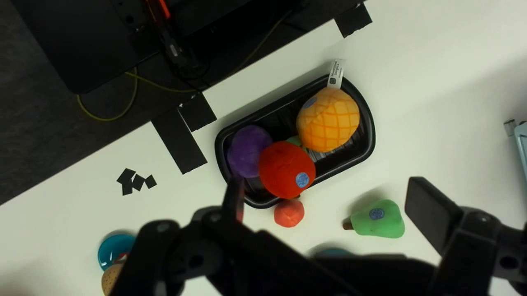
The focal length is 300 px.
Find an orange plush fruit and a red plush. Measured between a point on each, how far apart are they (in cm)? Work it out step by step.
Orange plush fruit: pixel (328, 118), depth ≈ 41.7 cm
Red plush: pixel (286, 165), depth ≈ 40.3 cm
Gap in the image plane ≈ 8.7 cm
Depth gap = 41.7 - 40.3 = 1.4 cm
Straight-line distance = sqrt(gap in the image plane^2 + depth gap^2) = sqrt(8.7^2 + 1.4^2) = 8.8 cm
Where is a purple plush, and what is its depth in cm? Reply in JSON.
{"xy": [251, 140], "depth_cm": 45.2}
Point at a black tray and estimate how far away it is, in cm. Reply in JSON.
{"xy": [275, 117], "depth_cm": 48.7}
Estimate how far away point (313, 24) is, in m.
1.217
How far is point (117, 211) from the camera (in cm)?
54.1
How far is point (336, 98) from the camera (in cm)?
41.9
